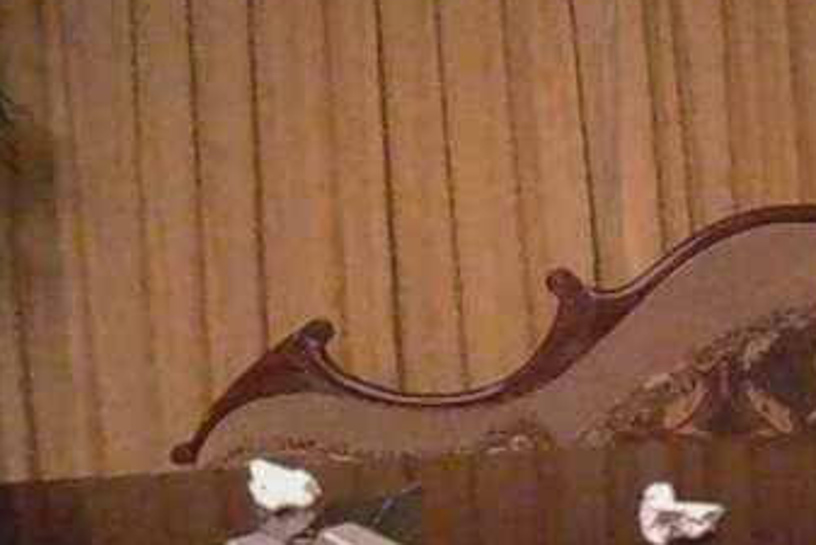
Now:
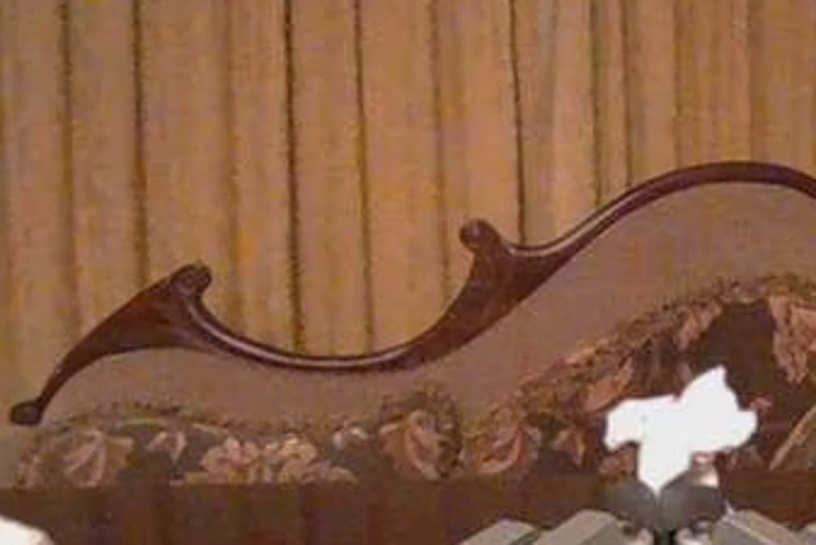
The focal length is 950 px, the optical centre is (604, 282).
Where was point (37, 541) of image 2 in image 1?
[308, 481]
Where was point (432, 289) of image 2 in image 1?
[520, 332]
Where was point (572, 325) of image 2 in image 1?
[648, 356]
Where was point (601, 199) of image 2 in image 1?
[667, 245]
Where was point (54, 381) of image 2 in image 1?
[205, 425]
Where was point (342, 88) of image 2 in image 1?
[433, 161]
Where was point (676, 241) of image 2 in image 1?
[736, 277]
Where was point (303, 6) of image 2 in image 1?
[397, 91]
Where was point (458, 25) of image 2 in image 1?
[532, 99]
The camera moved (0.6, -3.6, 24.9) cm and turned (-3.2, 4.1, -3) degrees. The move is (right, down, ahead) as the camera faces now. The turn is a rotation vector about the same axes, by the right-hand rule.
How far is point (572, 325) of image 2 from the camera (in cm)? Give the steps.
In image 1: (648, 356)
Lens distortion: small
Without the rotation = (648, 356) rotated by (3.2, -4.1, 3) degrees = (577, 303)
Disparity in y = 303 - 325 = -22 px
Pixels from centre = 303 - 282 = 21 px
Depth = (focal length * move down - pixels from centre * move ahead) / disparity = (950 * (-3.6) - 21 * 24.9) / (-22) = (-3420 - 522.9) / (-22) = -3942.9 / (-22) = 179.2 cm
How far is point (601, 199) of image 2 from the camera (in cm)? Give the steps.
In image 1: (667, 245)
Lens distortion: small
Without the rotation = (667, 245) rotated by (3.2, -4.1, 3) degrees = (602, 193)
Disparity in y = 193 - 199 = -6 px, too small to triangulate
Depth ~ 232.9 cm
